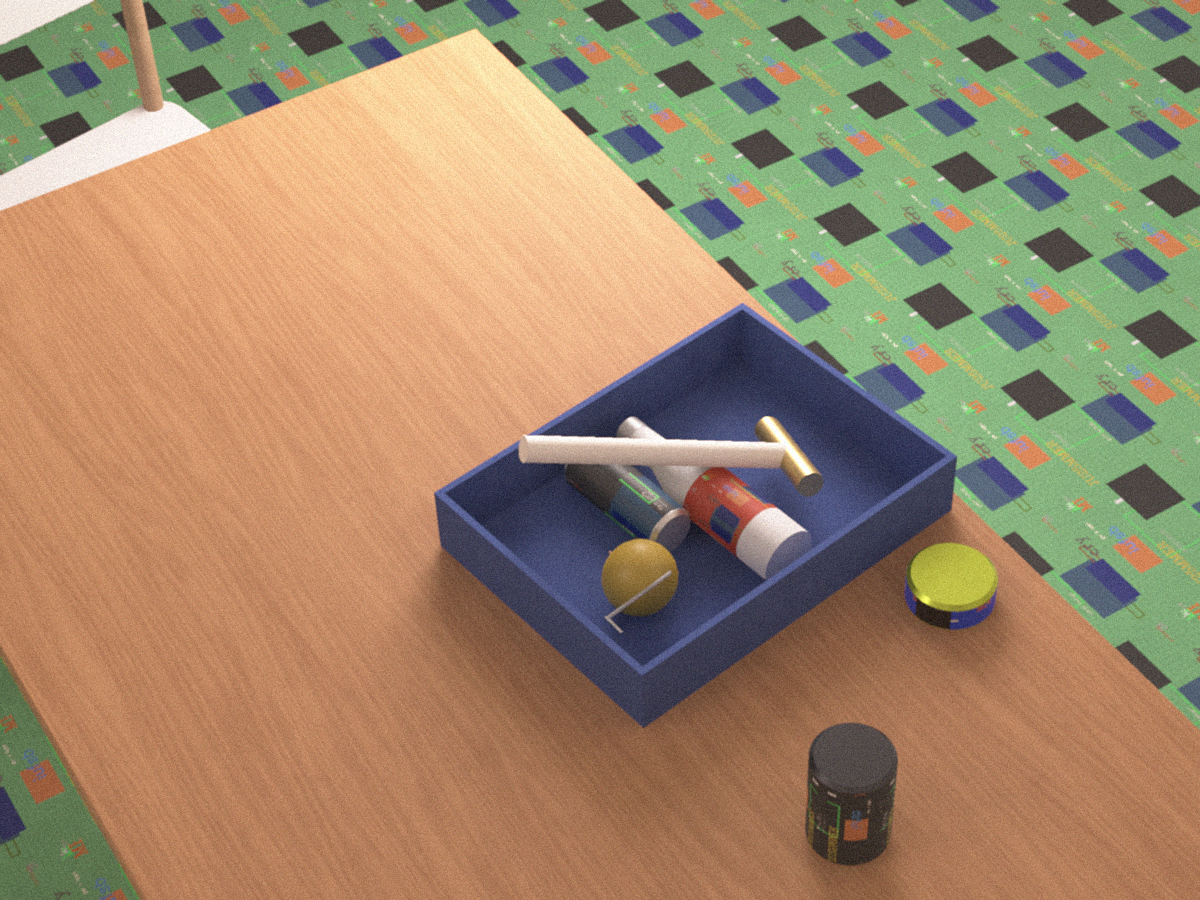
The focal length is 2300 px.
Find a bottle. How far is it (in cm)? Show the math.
Location: (729, 510)
Edge pixels: (674, 466), (793, 561)
Span in pixels = sqrt((793 - 674)^2 + (561 - 466)^2) = 152 px
Physical span: about 15.0 cm
Depth = focal length * physical span / span in pixels = 2300 * 15.0 / 152 = 227.0 cm
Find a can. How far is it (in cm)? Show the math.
Location: (951, 586)
Edge pixels: (905, 581), (996, 591)
Span in pixels = sqrt((996 - 905)^2 + (591 - 581)^2) = 92 px
Physical span: about 8.4 cm
Depth = focal length * physical span / span in pixels = 2300 * 8.4 / 92 = 210.0 cm
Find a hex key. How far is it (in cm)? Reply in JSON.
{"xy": [631, 601], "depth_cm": 210.2}
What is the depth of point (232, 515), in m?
2.273
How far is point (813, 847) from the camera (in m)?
1.963
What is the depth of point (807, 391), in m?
2.329
